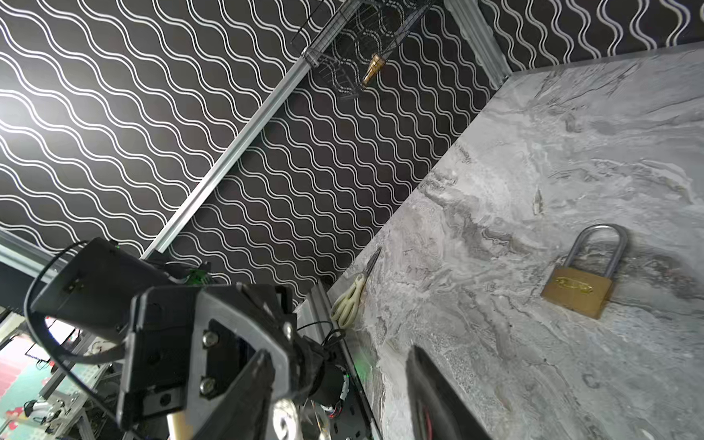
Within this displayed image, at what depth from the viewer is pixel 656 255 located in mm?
316

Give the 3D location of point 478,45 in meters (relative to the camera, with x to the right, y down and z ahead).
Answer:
(0.327, -0.428, 0.702)

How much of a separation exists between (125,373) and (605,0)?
0.784 meters

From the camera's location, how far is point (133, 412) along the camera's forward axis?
139mm

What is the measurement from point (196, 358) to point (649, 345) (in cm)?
40.1

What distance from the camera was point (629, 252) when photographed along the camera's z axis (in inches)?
13.11

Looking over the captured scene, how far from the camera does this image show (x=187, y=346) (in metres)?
0.151

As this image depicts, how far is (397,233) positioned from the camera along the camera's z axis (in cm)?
65.6

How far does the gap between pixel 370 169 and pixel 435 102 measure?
0.244 m

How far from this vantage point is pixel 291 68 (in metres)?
0.560

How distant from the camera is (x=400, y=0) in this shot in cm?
60.4

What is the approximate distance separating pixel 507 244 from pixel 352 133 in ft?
1.360

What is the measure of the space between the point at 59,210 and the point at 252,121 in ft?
1.378

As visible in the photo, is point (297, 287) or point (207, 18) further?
point (297, 287)

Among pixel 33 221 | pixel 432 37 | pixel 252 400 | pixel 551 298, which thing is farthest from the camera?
pixel 432 37

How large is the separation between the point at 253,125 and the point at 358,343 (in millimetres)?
477

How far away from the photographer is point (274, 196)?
0.654 m

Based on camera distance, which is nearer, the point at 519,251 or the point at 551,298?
the point at 551,298

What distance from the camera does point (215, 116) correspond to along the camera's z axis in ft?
1.815

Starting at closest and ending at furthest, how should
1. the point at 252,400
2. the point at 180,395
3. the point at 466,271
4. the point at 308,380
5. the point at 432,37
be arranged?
the point at 252,400, the point at 308,380, the point at 180,395, the point at 466,271, the point at 432,37

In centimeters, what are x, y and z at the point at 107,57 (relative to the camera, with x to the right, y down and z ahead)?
(-45.1, -28.2, 46.3)

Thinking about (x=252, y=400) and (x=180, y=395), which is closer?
(x=252, y=400)

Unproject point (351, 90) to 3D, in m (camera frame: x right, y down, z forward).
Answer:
(-0.003, -0.293, 0.637)
